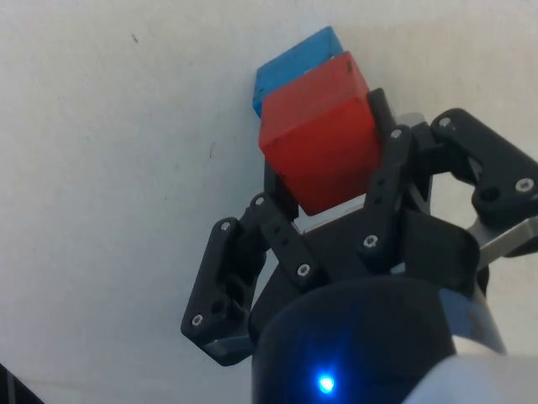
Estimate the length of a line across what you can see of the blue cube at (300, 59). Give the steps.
Physical size ≈ 5.8 cm
Edge pixels: (253, 97), (335, 33)
Apparent size = √((335 - 253)² + (97 - 33)²) = 104 px
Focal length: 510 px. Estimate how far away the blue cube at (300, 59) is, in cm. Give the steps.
Depth = focal length · physical size / apparent size = 510 · 5.8 / 104 = 28.4 cm
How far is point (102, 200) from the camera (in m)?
0.379
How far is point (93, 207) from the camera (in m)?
0.383
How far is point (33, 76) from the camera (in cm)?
31.8
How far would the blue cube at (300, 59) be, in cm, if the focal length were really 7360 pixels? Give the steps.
Depth = focal length · physical size / apparent size = 7360 · 5.8 / 104 = 410.5 cm
